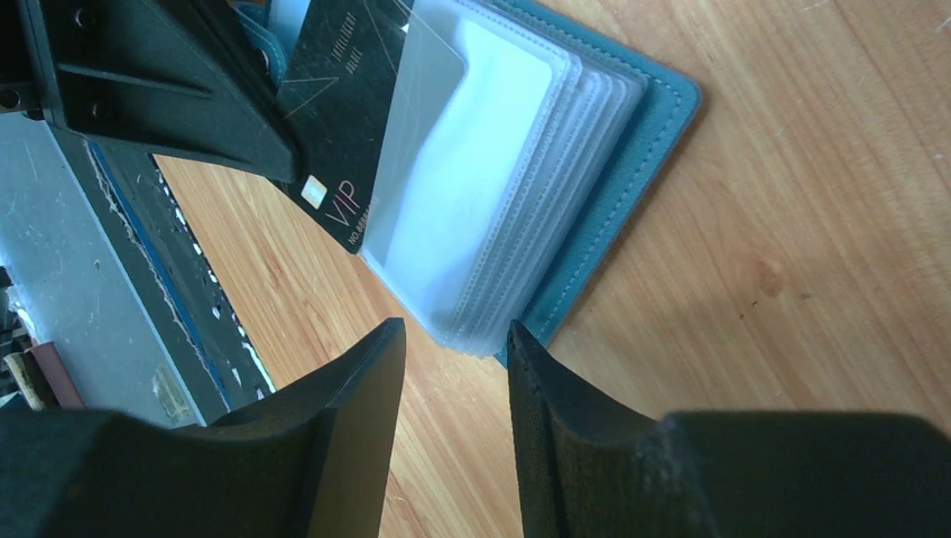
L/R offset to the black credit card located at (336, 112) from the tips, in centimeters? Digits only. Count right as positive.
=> -3.8
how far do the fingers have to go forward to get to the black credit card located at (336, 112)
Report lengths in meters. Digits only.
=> 0.059
